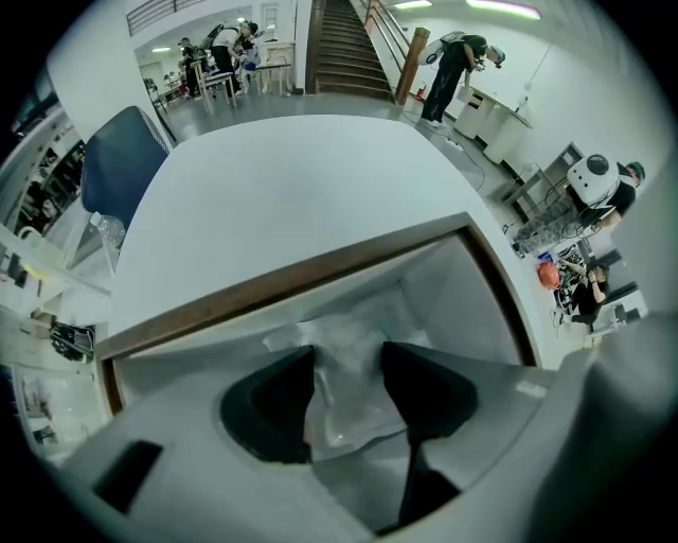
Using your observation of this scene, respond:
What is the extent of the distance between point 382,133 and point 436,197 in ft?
0.657

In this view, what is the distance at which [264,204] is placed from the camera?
0.159m

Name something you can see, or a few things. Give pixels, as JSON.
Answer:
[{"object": "crumpled clear plastic bag", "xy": [351, 408]}, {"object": "stairs", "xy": [344, 48]}]

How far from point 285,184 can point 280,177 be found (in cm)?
1.6

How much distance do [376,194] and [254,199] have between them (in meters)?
0.145

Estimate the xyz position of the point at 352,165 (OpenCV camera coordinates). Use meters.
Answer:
(0.011, -0.145, 0.205)

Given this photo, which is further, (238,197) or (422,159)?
(422,159)

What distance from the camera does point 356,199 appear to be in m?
0.177

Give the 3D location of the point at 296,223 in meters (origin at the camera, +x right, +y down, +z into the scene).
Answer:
(-0.049, -0.045, 0.154)

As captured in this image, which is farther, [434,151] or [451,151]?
[451,151]

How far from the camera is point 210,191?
15.9cm

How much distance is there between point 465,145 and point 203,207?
2589mm

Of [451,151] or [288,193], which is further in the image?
[451,151]

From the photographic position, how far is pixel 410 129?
31.2cm

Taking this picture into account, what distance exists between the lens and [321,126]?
251mm

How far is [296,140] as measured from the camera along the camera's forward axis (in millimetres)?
220

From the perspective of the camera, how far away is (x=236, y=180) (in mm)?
170

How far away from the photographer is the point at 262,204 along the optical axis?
159 mm
